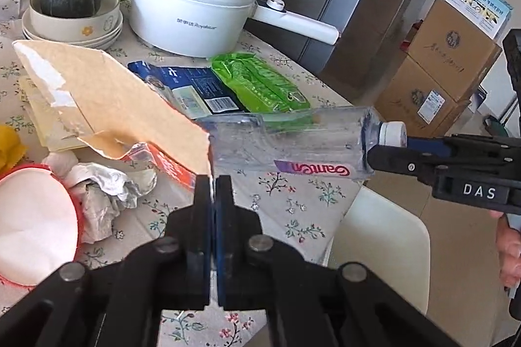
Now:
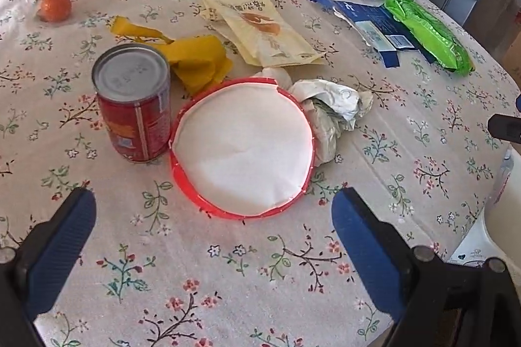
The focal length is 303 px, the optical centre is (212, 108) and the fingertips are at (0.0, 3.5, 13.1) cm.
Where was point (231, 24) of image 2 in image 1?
[34, 107]
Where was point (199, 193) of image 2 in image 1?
out of view
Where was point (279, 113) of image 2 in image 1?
[52, 197]
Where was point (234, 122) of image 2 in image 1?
[17, 204]
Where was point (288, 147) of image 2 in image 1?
[57, 228]
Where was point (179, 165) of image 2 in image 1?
out of view
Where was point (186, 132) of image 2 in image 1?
out of view
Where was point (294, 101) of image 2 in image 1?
[65, 186]
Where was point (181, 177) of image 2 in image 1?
out of view
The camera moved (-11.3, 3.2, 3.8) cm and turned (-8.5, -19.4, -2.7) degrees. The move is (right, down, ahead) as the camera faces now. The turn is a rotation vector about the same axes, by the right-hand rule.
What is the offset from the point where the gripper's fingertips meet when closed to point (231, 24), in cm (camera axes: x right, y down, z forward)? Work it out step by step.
Match in image 1: (34, 107)
Lens distortion: too large to triangulate
Depth by eye: about 32.1 cm
Right of the camera: about 2.1 cm
Down from the camera: about -9.1 cm
From the fingertips = (right, down, depth) - fingertips = (2.1, -9.1, 32.1) - (0.0, 3.5, 13.1) = (2.1, -12.6, 19.0) cm
Would closing now pinch that exact spot? no
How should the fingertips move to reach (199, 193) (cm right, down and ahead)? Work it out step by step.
Match in image 1: out of view, so can't triangulate
Depth by eye: about 22.0 cm
Right of the camera: about -1.0 cm
Down from the camera: about 6.4 cm
From the fingertips = (right, down, depth) - fingertips = (-1.0, 6.4, 22.0) - (0.0, 3.5, 13.1) = (-1.0, 2.9, 8.9) cm
Would closing now pinch that exact spot? no
